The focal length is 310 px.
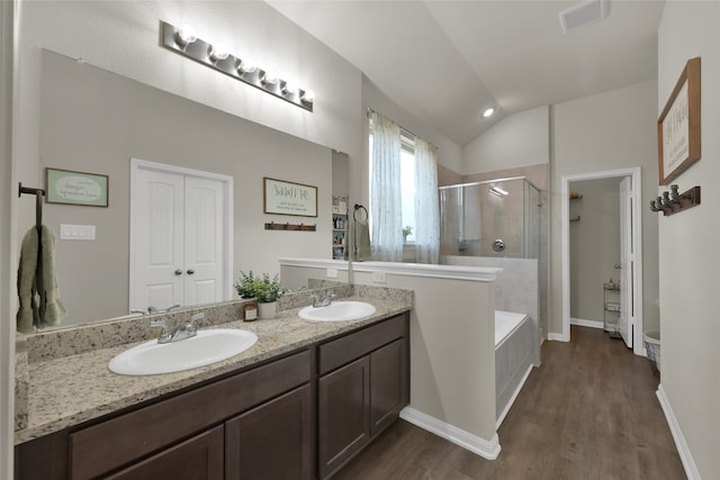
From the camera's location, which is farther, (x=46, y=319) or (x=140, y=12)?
(x=140, y=12)

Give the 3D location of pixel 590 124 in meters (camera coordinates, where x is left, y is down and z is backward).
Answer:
(-2.78, -1.40, -3.70)

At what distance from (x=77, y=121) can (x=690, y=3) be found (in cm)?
301

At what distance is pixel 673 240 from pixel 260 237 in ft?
8.62

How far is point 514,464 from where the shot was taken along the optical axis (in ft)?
5.67

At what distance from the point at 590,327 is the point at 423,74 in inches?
164

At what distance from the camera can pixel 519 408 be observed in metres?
2.29

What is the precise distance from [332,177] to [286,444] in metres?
1.67

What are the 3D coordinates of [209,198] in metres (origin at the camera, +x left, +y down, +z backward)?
(0.76, -0.21, -1.56)

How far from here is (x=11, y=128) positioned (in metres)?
0.50

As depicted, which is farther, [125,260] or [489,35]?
[489,35]

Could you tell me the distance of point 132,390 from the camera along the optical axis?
0.90 m

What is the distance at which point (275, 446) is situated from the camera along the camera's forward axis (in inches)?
49.8

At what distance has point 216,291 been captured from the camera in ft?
5.22

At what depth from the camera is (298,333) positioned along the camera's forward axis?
146cm

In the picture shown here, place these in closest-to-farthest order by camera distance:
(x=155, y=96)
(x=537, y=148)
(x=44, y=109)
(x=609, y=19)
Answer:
(x=44, y=109)
(x=155, y=96)
(x=609, y=19)
(x=537, y=148)

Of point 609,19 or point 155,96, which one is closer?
point 155,96

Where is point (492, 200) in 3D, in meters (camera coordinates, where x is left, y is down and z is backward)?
(-1.60, -0.48, -3.72)

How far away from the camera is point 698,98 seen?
1474 mm

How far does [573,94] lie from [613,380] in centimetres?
316

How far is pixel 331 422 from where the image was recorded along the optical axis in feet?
4.99

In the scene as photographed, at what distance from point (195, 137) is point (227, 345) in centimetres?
103

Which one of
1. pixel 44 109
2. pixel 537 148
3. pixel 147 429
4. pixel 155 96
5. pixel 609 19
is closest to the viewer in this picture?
pixel 147 429
